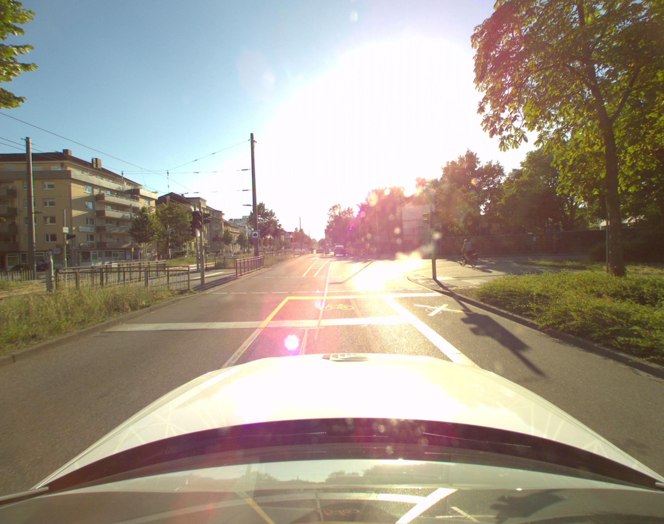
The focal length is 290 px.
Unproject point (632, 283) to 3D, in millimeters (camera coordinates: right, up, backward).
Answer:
(6860, -482, -6290)

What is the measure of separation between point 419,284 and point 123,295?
9763mm

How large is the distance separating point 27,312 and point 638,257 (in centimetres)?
2556

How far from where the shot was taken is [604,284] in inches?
241

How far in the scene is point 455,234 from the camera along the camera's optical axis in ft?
117

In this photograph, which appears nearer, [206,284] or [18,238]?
[206,284]

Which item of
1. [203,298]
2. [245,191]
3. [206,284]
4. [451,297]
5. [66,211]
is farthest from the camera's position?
[66,211]

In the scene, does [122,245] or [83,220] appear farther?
[122,245]

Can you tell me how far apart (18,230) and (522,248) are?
7182 cm

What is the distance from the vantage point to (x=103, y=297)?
7430 mm

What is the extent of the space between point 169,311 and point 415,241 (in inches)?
1715

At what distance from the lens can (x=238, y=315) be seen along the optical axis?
268 inches

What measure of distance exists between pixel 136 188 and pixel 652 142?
72340 millimetres

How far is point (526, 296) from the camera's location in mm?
6002

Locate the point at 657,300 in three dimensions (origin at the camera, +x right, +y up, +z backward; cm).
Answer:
(530, -61, -449)

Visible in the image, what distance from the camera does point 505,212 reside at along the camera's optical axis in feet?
199

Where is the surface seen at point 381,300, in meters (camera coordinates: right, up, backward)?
(1.46, -1.10, -8.26)

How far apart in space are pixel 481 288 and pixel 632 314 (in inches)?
137

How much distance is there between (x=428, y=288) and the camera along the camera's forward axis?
1041cm

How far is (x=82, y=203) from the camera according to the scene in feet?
158

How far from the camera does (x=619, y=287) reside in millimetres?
5945

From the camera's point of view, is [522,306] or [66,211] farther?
[66,211]

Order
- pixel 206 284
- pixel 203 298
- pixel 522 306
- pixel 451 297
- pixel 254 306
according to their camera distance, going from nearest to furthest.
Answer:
pixel 522 306, pixel 254 306, pixel 451 297, pixel 203 298, pixel 206 284
